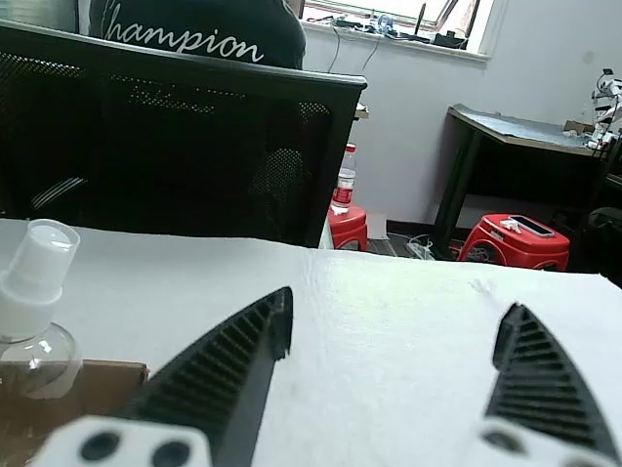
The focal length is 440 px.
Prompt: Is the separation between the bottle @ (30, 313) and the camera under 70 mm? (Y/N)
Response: N.

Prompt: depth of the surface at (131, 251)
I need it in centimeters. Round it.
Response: 44 cm.

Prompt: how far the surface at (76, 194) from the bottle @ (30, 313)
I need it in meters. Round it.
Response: 0.43 m.

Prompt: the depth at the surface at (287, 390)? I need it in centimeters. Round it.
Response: 31 cm.

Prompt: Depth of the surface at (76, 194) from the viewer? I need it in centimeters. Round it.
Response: 55 cm.

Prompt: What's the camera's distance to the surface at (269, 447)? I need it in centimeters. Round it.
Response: 26 cm.

